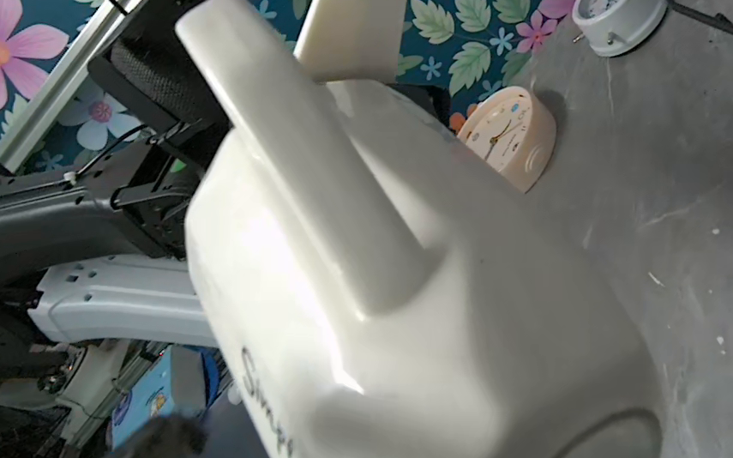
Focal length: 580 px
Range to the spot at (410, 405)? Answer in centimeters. Approx. 10.1 cm.
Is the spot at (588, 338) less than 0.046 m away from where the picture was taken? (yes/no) No.
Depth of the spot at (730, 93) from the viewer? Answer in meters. Approx. 0.399 m.
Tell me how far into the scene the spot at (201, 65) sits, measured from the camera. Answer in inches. Approx. 4.5 in.
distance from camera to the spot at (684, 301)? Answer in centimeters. Approx. 36.8 cm.
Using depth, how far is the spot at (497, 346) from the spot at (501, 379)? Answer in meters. Approx. 0.005 m.
